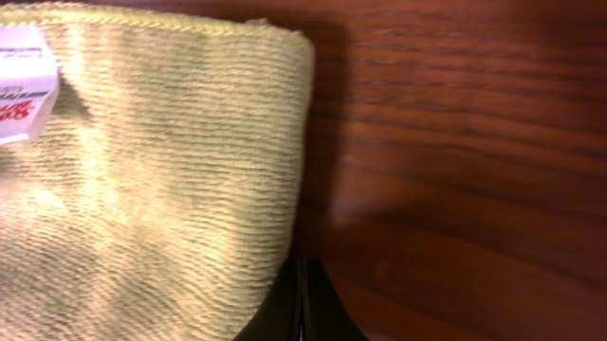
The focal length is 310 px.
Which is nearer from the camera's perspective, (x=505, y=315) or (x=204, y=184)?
(x=505, y=315)

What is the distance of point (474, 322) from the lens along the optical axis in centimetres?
9.0

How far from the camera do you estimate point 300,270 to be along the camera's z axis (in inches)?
3.23

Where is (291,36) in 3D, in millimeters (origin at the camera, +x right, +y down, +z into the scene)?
(-3, -45, 103)

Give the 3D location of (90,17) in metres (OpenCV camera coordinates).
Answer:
(-0.082, -0.059, 0.119)

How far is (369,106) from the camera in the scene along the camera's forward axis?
105 mm

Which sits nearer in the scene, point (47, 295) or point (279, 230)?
point (279, 230)

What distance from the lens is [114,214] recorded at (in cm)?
12.5

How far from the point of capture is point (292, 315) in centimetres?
6.2

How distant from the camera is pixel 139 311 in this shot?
0.121 metres

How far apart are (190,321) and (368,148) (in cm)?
9.0

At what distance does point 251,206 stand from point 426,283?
2.41 inches

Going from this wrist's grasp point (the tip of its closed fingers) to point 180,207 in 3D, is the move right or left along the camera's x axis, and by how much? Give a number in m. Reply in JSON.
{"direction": "left", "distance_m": 0.045}

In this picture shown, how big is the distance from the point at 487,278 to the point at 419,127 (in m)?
0.049

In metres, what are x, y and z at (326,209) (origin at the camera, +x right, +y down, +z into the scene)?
(0.009, 0.014, 0.106)

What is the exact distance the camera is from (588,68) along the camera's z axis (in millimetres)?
86

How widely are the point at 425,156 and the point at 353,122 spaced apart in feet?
0.086

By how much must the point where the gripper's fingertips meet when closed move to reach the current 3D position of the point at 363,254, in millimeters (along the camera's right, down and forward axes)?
(21, -7, 6)

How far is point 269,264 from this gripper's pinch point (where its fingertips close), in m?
0.015

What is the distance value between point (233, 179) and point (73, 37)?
0.289 feet

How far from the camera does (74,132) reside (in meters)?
0.127

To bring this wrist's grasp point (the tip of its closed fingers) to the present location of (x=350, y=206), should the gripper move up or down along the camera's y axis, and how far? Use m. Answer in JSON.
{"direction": "up", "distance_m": 0.022}

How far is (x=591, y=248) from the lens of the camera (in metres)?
0.083

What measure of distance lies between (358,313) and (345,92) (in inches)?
2.93

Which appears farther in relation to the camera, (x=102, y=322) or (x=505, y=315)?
(x=102, y=322)
